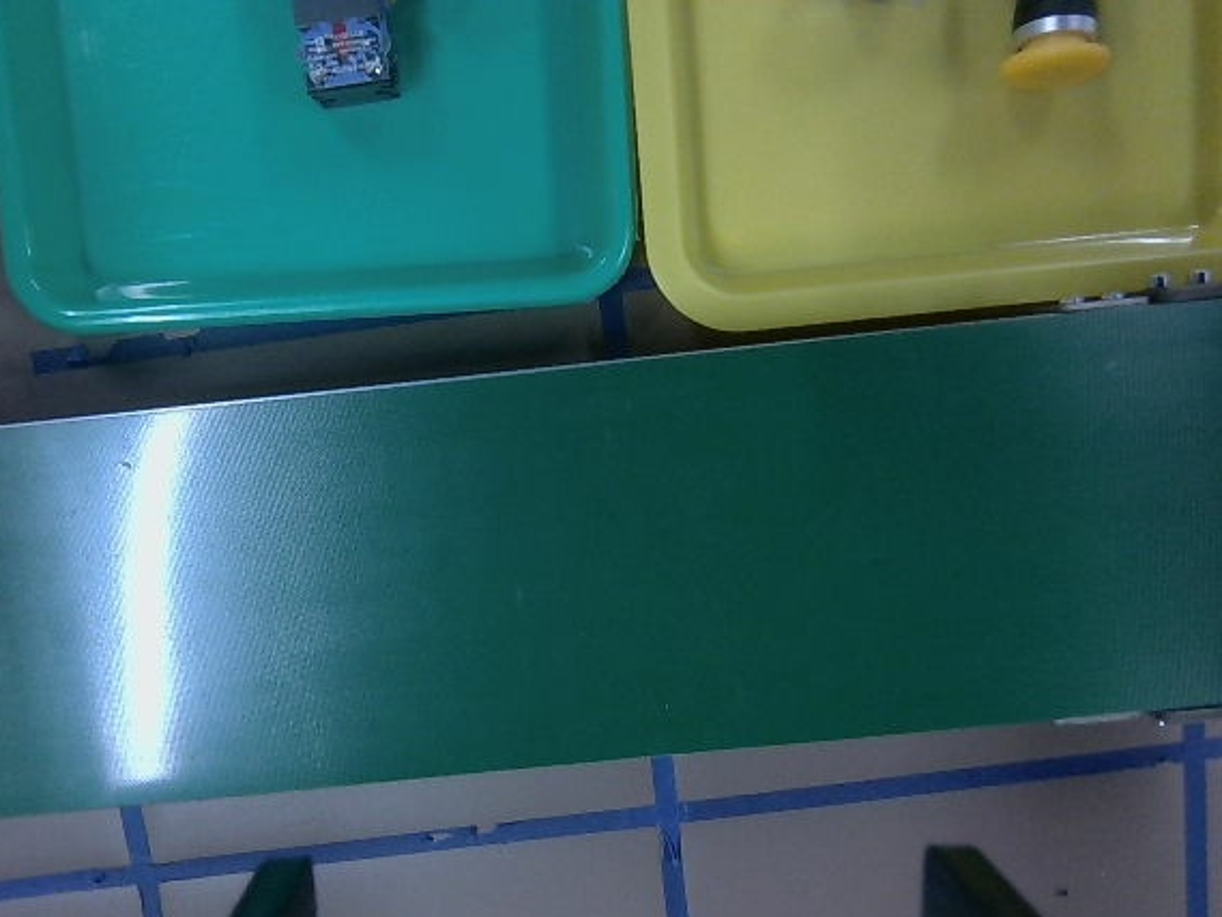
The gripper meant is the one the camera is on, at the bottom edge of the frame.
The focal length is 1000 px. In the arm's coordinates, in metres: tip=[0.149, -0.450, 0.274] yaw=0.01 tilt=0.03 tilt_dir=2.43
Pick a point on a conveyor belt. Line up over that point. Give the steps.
Conveyor belt: at (535, 578)
Spot straight below the gripper: (587, 619)
Offset right in the picture ≈ -0.018 m
Offset up in the picture ≈ 0.016 m
Picture right, in the arm's axes = (cos(yaw), sin(yaw)) = (cos(0.01), sin(0.01)) = (1.000, 0.010)
Picture up, in the arm's axes = (-sin(yaw), cos(yaw)) = (-0.010, 1.000)
Move = offset right × picture right + offset up × picture up = -0.018 × (1.000, 0.010) + 0.016 × (-0.010, 1.000) = (-0.018, 0.016) m
New position = tip + move = (0.149, -0.450) + (-0.018, 0.016) = (0.131, -0.434) m
Length of the move = √((-0.018)² + 0.016²) = 0.024 m
Already lined up (within 0.02 m)? 0.024 ≥ 0.02, so no
